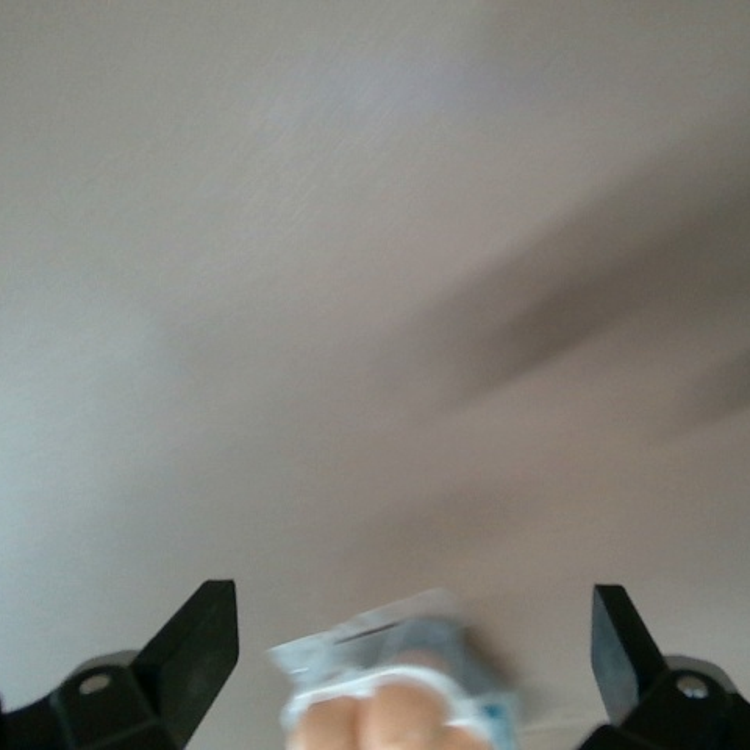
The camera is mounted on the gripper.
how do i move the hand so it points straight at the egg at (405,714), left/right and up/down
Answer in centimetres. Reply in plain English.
1.5 centimetres to the left and 12.0 centimetres down, then it's aligned.
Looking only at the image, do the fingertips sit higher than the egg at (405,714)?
Yes.
